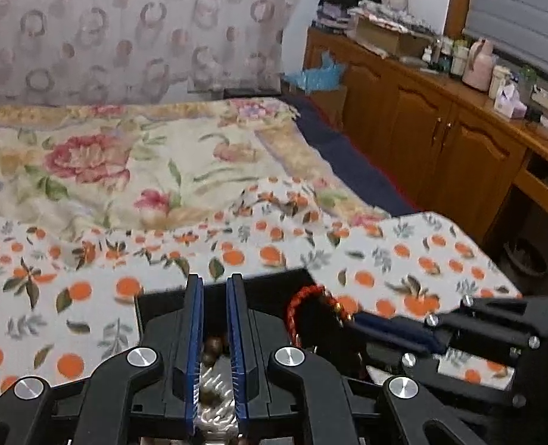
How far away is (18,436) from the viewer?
45 millimetres

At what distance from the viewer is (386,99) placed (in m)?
1.666

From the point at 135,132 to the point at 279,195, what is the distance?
623 mm

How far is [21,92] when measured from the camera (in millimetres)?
1518

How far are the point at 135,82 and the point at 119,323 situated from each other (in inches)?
74.02

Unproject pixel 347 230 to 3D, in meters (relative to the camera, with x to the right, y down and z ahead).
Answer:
(0.085, 0.010, 0.417)

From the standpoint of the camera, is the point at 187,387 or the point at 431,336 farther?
the point at 431,336

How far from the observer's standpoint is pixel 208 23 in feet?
5.854

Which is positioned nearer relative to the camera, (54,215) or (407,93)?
(54,215)

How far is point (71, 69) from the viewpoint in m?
1.593

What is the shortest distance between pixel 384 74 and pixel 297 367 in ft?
5.989

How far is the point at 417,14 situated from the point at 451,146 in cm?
95.5

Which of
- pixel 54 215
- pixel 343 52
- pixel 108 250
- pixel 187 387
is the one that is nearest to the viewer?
pixel 187 387

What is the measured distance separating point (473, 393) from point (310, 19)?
233.4 centimetres

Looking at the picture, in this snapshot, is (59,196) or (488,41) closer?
(59,196)

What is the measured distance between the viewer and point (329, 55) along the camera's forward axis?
1.968 metres

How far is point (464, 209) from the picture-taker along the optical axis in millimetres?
1397

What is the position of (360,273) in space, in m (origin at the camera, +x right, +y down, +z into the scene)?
(0.090, 0.052, 0.369)

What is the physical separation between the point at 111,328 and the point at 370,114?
1.761 meters

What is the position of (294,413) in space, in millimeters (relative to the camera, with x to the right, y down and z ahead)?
(5, 39, 68)

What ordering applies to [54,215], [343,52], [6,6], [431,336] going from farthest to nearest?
[343,52] > [6,6] > [54,215] > [431,336]

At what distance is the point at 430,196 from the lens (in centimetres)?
154.3

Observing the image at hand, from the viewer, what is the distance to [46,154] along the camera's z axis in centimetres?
92.2
